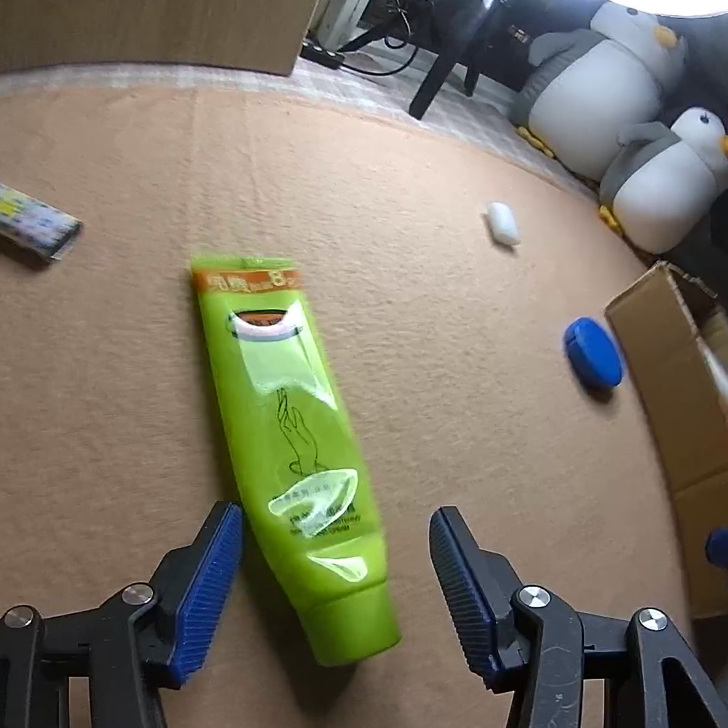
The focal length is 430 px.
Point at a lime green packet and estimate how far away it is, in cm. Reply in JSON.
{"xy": [301, 475], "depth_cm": 12.9}
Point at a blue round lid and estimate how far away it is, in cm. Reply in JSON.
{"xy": [594, 353], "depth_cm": 22.9}
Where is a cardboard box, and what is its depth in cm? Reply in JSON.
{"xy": [666, 313], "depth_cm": 22.9}
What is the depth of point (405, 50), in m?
0.38
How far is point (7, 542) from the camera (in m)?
0.10
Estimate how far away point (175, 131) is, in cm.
19.8
